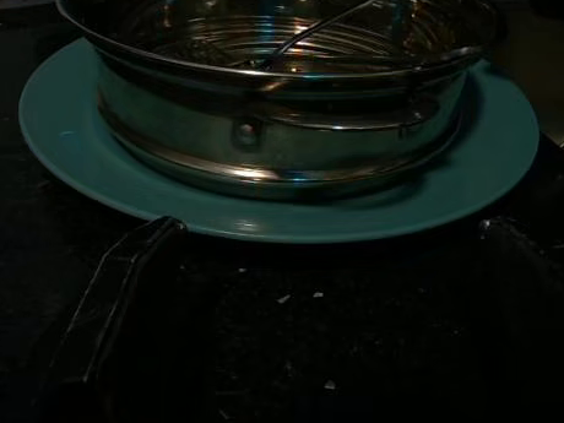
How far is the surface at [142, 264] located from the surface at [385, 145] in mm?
102 millimeters
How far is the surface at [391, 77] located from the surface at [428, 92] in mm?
18 millimeters
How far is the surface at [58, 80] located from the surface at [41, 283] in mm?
103 millimeters
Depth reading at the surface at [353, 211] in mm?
162 millimeters
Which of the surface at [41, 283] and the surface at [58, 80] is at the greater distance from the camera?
The surface at [58, 80]
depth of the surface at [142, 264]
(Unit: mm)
83 millimeters
